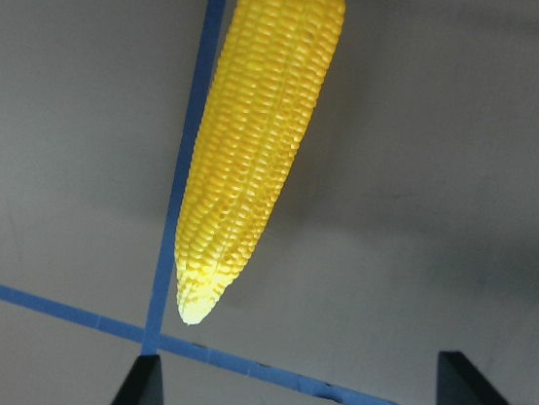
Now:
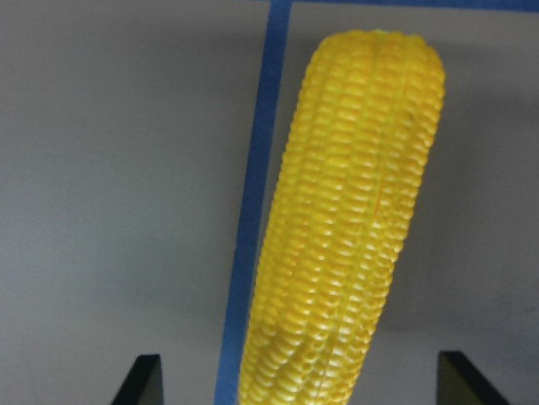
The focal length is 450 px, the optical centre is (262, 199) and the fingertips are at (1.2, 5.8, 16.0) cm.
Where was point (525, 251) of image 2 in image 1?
[398, 152]
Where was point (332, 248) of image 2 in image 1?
[245, 131]
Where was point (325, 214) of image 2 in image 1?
[242, 105]
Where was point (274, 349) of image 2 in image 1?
[200, 204]
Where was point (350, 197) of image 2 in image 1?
[261, 94]
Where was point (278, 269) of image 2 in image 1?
[207, 145]
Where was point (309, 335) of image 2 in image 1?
[225, 193]
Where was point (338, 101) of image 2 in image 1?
[258, 19]
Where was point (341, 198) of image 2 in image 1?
[254, 94]
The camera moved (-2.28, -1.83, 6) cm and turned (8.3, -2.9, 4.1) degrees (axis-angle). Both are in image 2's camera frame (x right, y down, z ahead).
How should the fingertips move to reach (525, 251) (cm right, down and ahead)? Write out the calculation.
Match in image 1: (398, 152)
Lens distortion: small
With the camera's turn undone = (398, 152) rotated by (-8.3, 2.9, -4.1) degrees = (421, 207)
Disparity in x = 421 - 525 = -104 px
Pixels from centre = 421 - 262 = 159 px
Depth = (focal length * move right - pixels from centre * move ahead) / disparity = (450 * (-2.28) - 159 * 6) / (-104) = (-1026 - 954) / (-104) = -1980 / (-104) = 19.0 cm
Right of the camera = (x - centre x) * depth / focal length = (525 - 262) * 19.0 / 450 = 11.1 cm
Down from the camera = (y - centre y) * depth / focal length = (251 - 199) * 19.0 / 450 = 2.2 cm
Offset = (right, down, depth) - fingertips = (11.1, 2.2, 19.0) - (1.2, 5.8, 16.0) = (9.9, -3.6, 3.0) cm
If I closed now, would that point be between the fingertips? no
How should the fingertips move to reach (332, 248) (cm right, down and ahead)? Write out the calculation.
Match in image 1: (245, 131)
Lens distortion: small
With the camera's turn undone = (245, 131) rotated by (-8.3, 2.9, -4.1) degrees = (265, 197)
Disparity in x = 265 - 332 = -67 px
Pixels from centre = 265 - 262 = 3 px
Depth = (focal length * move right - pixels from centre * move ahead) / disparity = (450 * (-2.28) - 3 * 6) / (-67) = (-1026 - 18) / (-67) = -1044 / (-67) = 15.6 cm
Right of the camera = (x - centre x) * depth / focal length = (332 - 262) * 15.6 / 450 = 2.4 cm
Down from the camera = (y - centre y) * depth / focal length = (248 - 199) * 15.6 / 450 = 1.7 cm
Offset = (right, down, depth) - fingertips = (2.4, 1.7, 15.6) - (1.2, 5.8, 16.0) = (1.2, -4.1, -0.4) cm
If I closed now, would that point be between the fingertips? no
